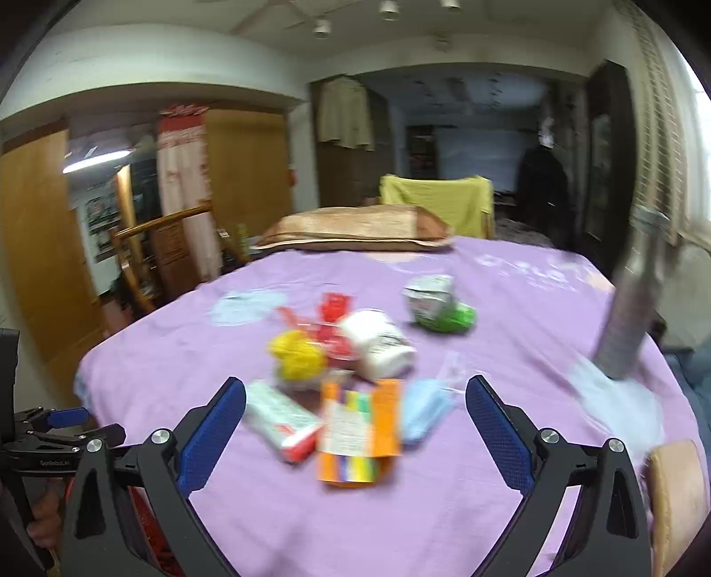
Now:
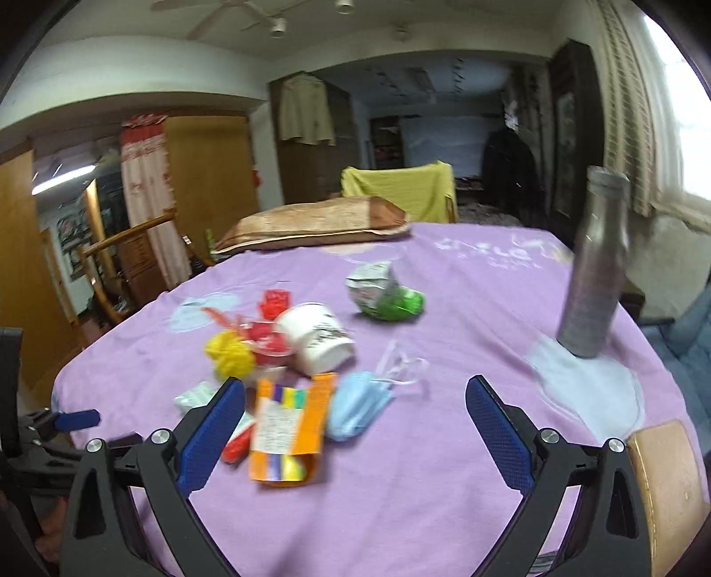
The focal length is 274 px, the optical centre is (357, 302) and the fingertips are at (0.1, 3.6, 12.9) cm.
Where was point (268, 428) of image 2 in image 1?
[334, 429]
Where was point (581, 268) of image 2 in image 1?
[620, 297]
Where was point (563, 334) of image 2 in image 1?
[599, 357]
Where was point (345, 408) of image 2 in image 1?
[412, 413]
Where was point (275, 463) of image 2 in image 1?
[343, 464]
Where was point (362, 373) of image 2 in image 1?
[428, 381]
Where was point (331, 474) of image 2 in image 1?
[397, 476]
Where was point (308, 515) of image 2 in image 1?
[375, 514]
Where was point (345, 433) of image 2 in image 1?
[413, 437]
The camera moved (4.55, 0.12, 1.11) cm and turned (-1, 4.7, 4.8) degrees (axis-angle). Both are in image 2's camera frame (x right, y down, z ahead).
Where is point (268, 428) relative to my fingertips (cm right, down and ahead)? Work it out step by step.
In image 1: (334, 429)
Lens distortion: too large to triangulate
Depth by eye ~ 18.3 cm
Right of the camera ~ -6.7 cm
Down from the camera ~ 9.4 cm
From the fingertips = (right, down, depth) - fingertips = (-6.7, 9.4, 18.3) - (0.1, 3.6, 12.9) = (-6.8, 5.8, 5.4) cm
Between the fingers? no
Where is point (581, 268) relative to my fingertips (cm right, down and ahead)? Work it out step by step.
In image 1: (620, 297)
Lens distortion: too large to triangulate
Depth by eye ~ 21.1 cm
Right of the camera ~ 23.2 cm
Down from the camera ~ -3.6 cm
From the fingertips = (right, down, depth) - fingertips = (23.2, -3.6, 21.1) - (0.1, 3.6, 12.9) = (23.1, -7.2, 8.2) cm
Between the fingers? no
